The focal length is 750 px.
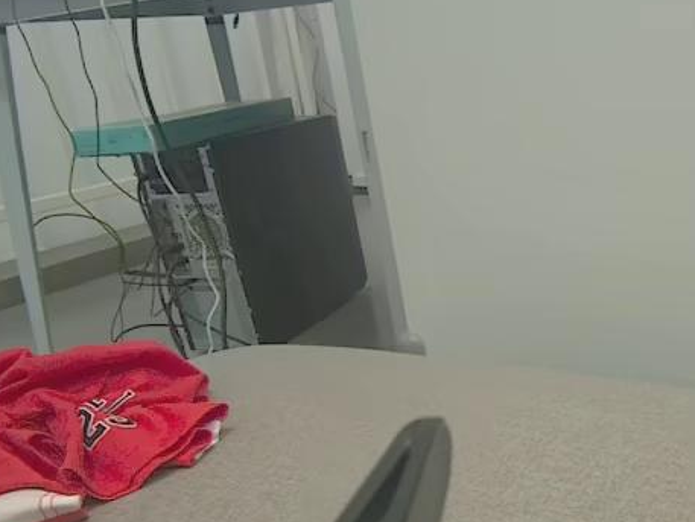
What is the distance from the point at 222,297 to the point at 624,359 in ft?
3.683

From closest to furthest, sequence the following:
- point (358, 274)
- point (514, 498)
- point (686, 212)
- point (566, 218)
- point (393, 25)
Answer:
point (514, 498) < point (686, 212) < point (566, 218) < point (393, 25) < point (358, 274)

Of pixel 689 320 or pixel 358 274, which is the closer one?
pixel 689 320

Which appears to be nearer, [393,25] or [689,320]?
[689,320]

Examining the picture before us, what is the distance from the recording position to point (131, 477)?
46.8 cm

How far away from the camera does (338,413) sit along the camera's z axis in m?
0.521

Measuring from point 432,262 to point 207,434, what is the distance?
535 millimetres

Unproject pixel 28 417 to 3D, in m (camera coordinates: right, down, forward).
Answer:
(-0.186, 0.097, 0.519)

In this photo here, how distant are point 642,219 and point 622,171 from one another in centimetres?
5.5

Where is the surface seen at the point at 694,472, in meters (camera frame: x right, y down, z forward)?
(0.173, 0.107, 0.350)

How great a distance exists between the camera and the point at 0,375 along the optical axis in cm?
53.6

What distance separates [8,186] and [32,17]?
37.1 centimetres

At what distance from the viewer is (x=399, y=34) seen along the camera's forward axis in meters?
0.922

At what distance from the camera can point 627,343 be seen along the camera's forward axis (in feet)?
2.687

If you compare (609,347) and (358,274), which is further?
(358,274)

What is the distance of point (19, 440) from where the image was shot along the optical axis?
1.573 ft

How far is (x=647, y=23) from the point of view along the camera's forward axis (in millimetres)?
713

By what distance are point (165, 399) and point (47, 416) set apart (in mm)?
65

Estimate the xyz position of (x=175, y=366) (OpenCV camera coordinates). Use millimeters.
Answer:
(-116, 75, 582)

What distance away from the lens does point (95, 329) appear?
7.388ft

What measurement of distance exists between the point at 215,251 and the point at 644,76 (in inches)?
46.16

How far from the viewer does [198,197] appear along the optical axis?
1741 millimetres

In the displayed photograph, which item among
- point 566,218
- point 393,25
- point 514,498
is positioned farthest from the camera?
point 393,25
